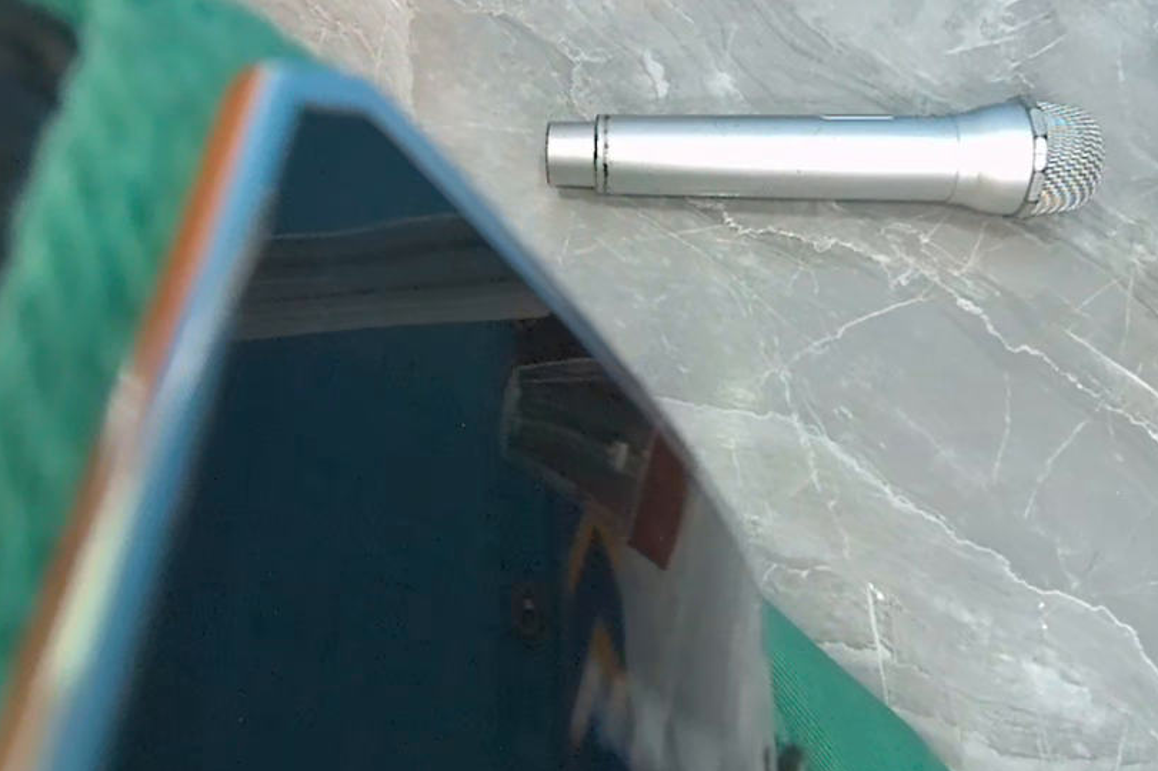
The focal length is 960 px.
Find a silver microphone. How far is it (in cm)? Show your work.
Location: (1014, 156)
Edges: (546, 158), (1103, 158)
Size in pixels = 1103 − 546 = 557 px
Physical size ≈ 23.2 cm
Depth = focal length × physical size / size in pixels = 960 × 23.2 / 557 = 40.0 cm
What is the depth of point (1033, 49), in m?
0.478
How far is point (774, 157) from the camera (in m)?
0.404
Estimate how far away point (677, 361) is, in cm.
39.2
